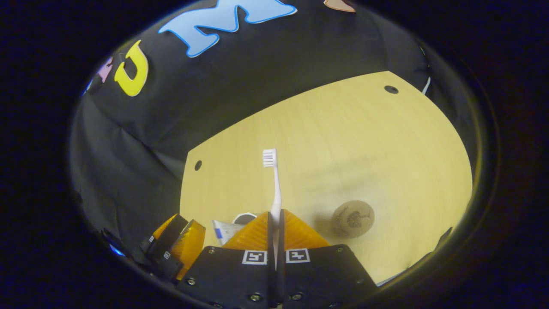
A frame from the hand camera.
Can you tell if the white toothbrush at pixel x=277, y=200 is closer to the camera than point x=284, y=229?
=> no
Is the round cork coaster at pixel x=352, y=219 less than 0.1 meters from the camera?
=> no
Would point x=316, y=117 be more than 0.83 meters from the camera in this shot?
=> no
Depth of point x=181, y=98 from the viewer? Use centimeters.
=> approximately 40.1 centimeters
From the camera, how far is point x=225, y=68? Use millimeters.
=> approximately 325 millimeters
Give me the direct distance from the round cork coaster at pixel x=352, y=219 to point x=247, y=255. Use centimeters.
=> approximately 24.3 centimeters
